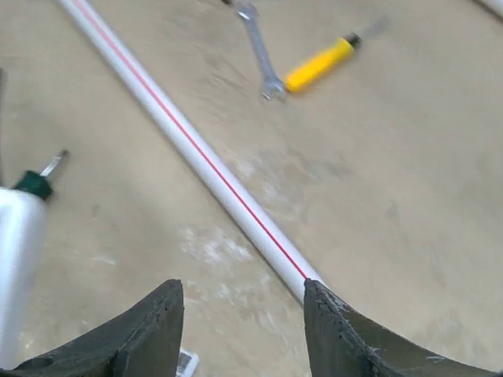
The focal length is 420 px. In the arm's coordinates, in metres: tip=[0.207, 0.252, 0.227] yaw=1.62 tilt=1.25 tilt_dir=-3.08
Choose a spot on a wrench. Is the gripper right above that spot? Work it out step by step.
Wrench: at (273, 88)
Where the gripper would land: (252, 356)
Offset right in the picture ≈ 0.023 m
Offset up in the picture ≈ 0.262 m
Picture right, in the arm's axes = (cos(yaw), sin(yaw)) = (cos(1.62), sin(1.62)) = (-0.049, 0.999)
Picture up, in the arm's axes = (-sin(yaw), cos(yaw)) = (-0.999, -0.049)
Move = offset right · picture right + offset up · picture up = 0.023 · (-0.049, 0.999) + 0.262 · (-0.999, -0.049) = (-0.263, 0.010) m
New position = tip + move = (0.207, 0.252) + (-0.263, 0.010) = (-0.056, 0.262) m
Distance to move = √((-0.263)² + 0.010²) = 0.263 m
Lined up (within 0.02 m)? 0.263 ≥ 0.02, so no
